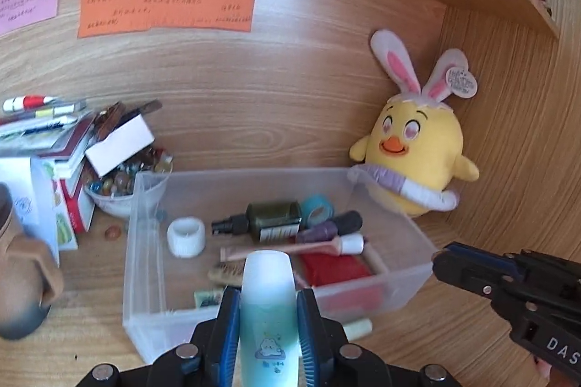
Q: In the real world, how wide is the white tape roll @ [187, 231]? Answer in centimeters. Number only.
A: 3.8
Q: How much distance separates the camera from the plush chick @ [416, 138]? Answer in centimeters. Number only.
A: 31.9
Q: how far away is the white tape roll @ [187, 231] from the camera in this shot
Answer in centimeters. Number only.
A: 28.2
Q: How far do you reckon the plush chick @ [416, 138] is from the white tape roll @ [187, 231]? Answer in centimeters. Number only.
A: 30.3
